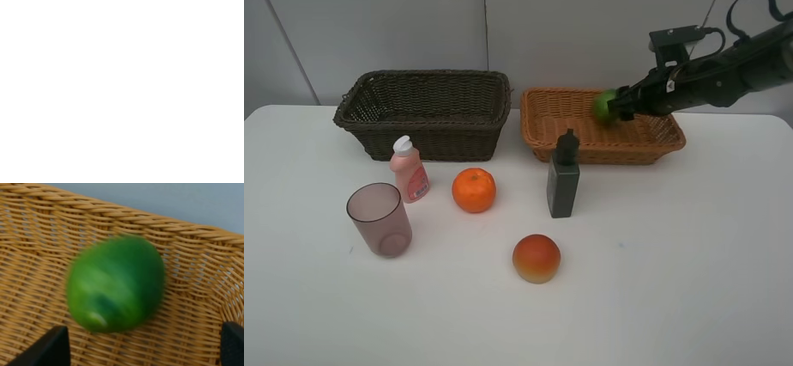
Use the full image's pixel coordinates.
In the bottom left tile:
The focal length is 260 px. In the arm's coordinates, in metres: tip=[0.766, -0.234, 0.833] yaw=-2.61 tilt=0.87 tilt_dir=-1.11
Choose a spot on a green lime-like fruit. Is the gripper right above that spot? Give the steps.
Green lime-like fruit: at (115, 285)
Where the gripper would land: (132, 363)
Error right in the picture ~ -0.015 m
Error up in the picture ~ 0.039 m
Picture right, in the arm's axes = (cos(yaw), sin(yaw)) = (cos(-2.61), sin(-2.61)) = (-0.862, -0.507)
Picture up, in the arm's axes = (-sin(yaw), cos(yaw)) = (0.507, -0.862)
Move = error right * picture right + error up * picture up = -0.015 * (-0.862, -0.507) + 0.039 * (0.507, -0.862) = (0.033, -0.026) m
New position = tip + move = (0.766, -0.234) + (0.033, -0.026) = (0.799, -0.260) m
Distance to move = sqrt(0.033**2 + (-0.026)**2) = 0.042 m
Lined up (within 0.02 m)? 0.042 >= 0.02, so no
